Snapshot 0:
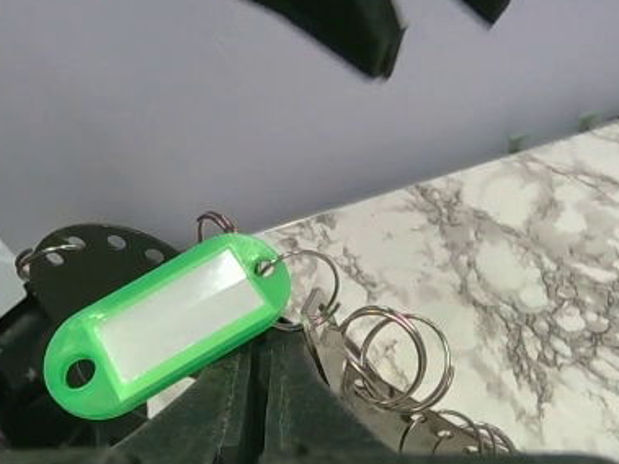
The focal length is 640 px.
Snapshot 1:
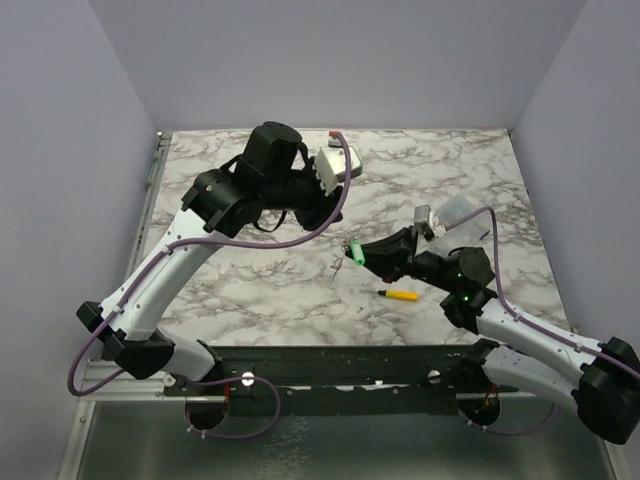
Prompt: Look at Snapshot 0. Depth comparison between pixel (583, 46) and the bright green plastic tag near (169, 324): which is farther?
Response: Pixel (583, 46).

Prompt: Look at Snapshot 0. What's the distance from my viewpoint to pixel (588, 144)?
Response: 78.4 cm.

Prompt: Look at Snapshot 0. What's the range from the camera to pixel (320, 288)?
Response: 64.1 cm.

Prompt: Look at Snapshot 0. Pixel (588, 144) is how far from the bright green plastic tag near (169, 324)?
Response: 77.1 cm.

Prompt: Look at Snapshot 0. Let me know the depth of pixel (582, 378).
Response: 48.1 cm.

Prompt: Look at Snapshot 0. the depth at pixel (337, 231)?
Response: 72.5 cm.

